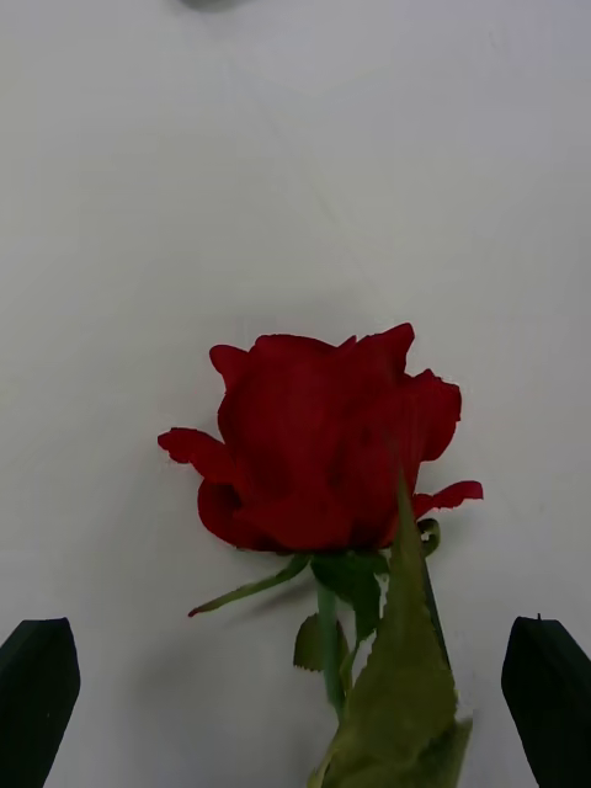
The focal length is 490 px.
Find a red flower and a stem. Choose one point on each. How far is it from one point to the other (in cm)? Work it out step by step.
Red flower: pixel (307, 445), depth ≈ 11.8 cm
Stem: pixel (326, 603), depth ≈ 15.5 cm
Difference across the image ≈ 5.6 cm
Depth difference = 15.5 − 11.8 = 3.7 cm
Total distance = √(difference across the image² + depth difference²) = √(5.6² + 3.7²) = 6.7 cm
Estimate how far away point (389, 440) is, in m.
0.121
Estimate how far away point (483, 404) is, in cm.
20.2
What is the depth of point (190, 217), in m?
0.194
